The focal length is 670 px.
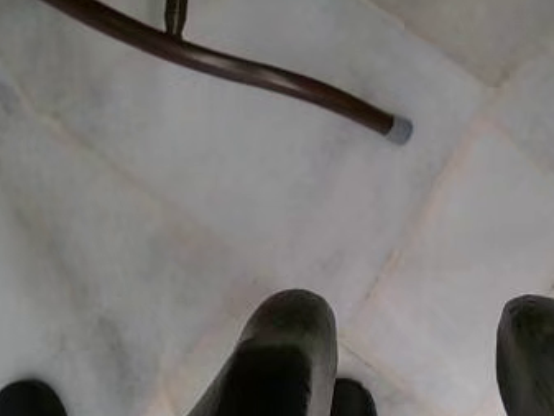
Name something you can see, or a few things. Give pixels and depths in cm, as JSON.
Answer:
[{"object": "floor", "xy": [484, 209], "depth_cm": 64.5}]

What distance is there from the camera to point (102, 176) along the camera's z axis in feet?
2.357

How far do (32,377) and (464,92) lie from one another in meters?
0.522

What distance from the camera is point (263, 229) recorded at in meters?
0.679

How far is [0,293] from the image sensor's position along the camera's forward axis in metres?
0.710

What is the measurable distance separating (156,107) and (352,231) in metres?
0.243

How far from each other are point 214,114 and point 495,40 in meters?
0.299

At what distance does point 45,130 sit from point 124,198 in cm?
11.5

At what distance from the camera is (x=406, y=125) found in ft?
2.182

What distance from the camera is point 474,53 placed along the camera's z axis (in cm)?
67.8

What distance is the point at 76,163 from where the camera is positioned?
72.6 cm

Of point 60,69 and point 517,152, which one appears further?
point 60,69

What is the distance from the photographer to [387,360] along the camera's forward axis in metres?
0.630

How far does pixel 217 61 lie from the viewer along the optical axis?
1.919ft

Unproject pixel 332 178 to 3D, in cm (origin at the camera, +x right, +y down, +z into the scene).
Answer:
(5.8, -2.8, 67.7)

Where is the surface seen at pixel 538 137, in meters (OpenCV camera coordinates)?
(0.263, -0.071, 0.651)
